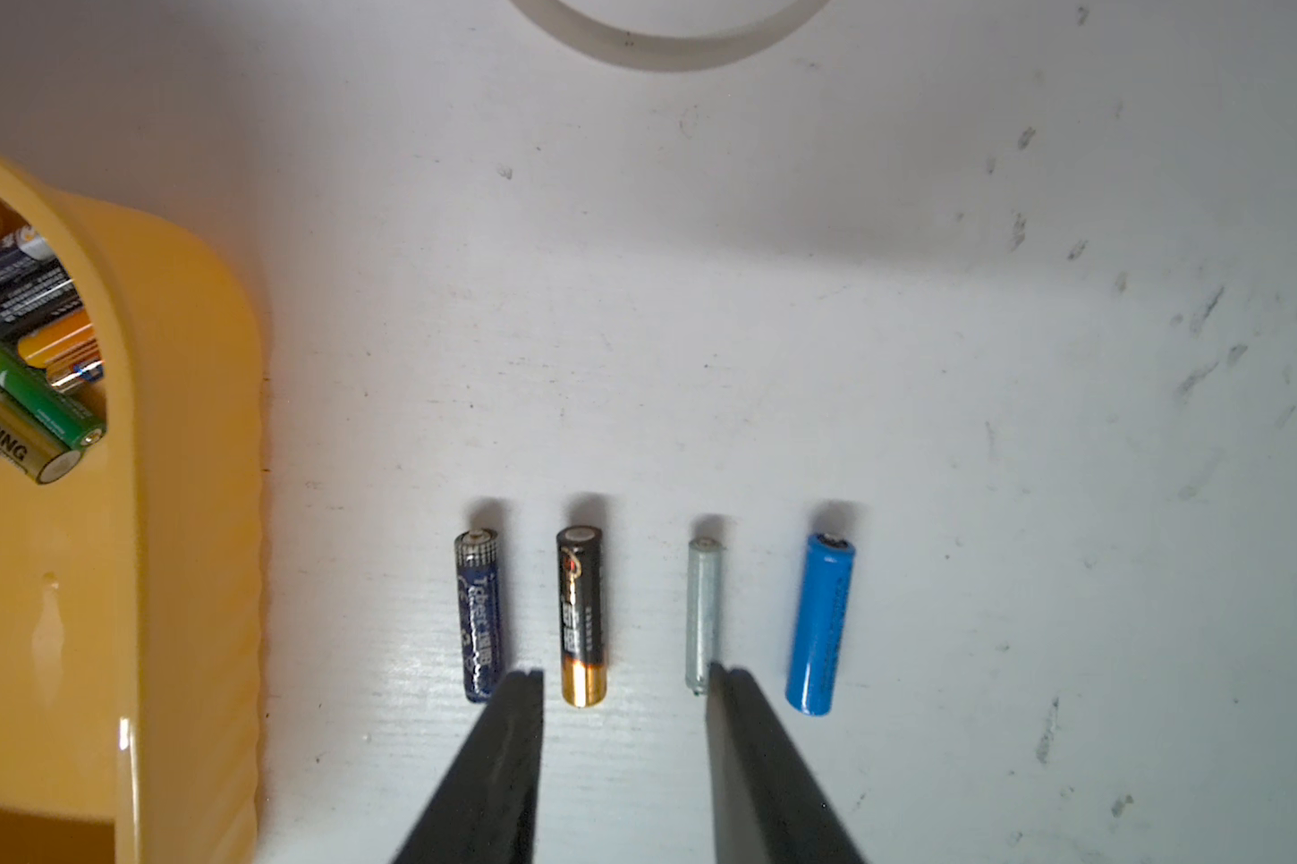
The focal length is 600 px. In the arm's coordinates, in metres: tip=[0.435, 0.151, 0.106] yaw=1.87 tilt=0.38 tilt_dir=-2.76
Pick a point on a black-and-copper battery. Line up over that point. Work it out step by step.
Black-and-copper battery: at (578, 543)
Where the gripper would land: (629, 506)
Error right in the image ~ -0.015 m
Error up in the image ~ -0.007 m
Image right, in the arm's axes = (cos(yaw), sin(yaw)) = (cos(1.87), sin(1.87)) = (-0.295, 0.956)
Image up, in the arm's axes = (-sin(yaw), cos(yaw)) = (-0.956, -0.295)
Move = error right * image right + error up * image up = -0.015 * (-0.295, 0.956) + (-0.007) * (-0.956, -0.295) = (0.011, -0.012) m
Target = tip + move = (0.435, 0.151) + (0.011, -0.012) = (0.446, 0.139) m
Length of the move = sqrt(0.011**2 + (-0.012)**2) = 0.016 m
Lined up to begin with (within 0.02 m)? 0.016 < 0.02, so yes
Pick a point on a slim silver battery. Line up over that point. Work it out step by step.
Slim silver battery: at (703, 550)
Where the gripper would land: (629, 506)
Error right in the image ~ 0.023 m
Error up in the image ~ -0.010 m
Image right, in the arm's axes = (cos(yaw), sin(yaw)) = (cos(1.87), sin(1.87)) = (-0.295, 0.956)
Image up, in the arm's axes = (-sin(yaw), cos(yaw)) = (-0.956, -0.295)
Move = error right * image right + error up * image up = 0.023 * (-0.295, 0.956) + (-0.010) * (-0.956, -0.295) = (0.003, 0.025) m
Target = tip + move = (0.435, 0.151) + (0.003, 0.025) = (0.438, 0.176) m
Length of the move = sqrt(0.003**2 + 0.025**2) = 0.025 m
Lined up to begin with (within 0.02 m)? 0.025 >= 0.02, so no
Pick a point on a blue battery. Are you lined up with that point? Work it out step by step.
Blue battery: at (828, 565)
Where the gripper would land: (629, 506)
Error right in the image ~ 0.059 m
Error up in the image ~ -0.012 m
Image right, in the arm's axes = (cos(yaw), sin(yaw)) = (cos(1.87), sin(1.87)) = (-0.295, 0.956)
Image up, in the arm's axes = (-sin(yaw), cos(yaw)) = (-0.956, -0.295)
Move = error right * image right + error up * image up = 0.059 * (-0.295, 0.956) + (-0.012) * (-0.956, -0.295) = (-0.006, 0.060) m
Target = tip + move = (0.435, 0.151) + (-0.006, 0.060) = (0.429, 0.211) m
Length of the move = sqrt((-0.006)**2 + 0.060**2) = 0.060 m
Lined up (within 0.02 m)? 0.060 >= 0.02, so no
